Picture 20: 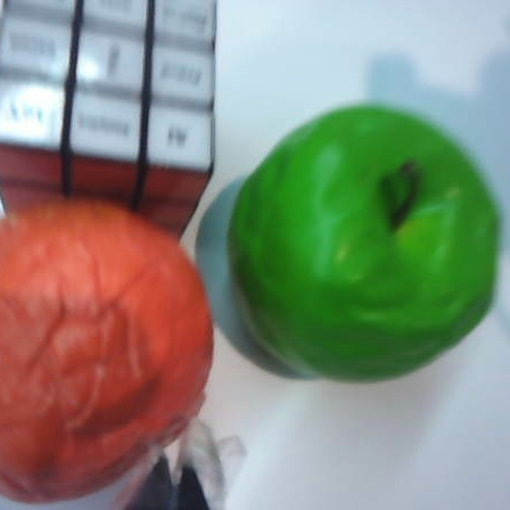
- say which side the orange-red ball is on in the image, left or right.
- left
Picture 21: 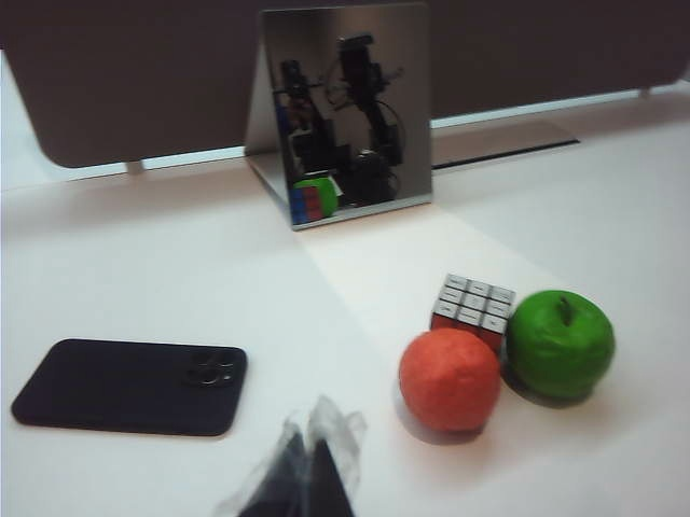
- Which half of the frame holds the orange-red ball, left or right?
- right
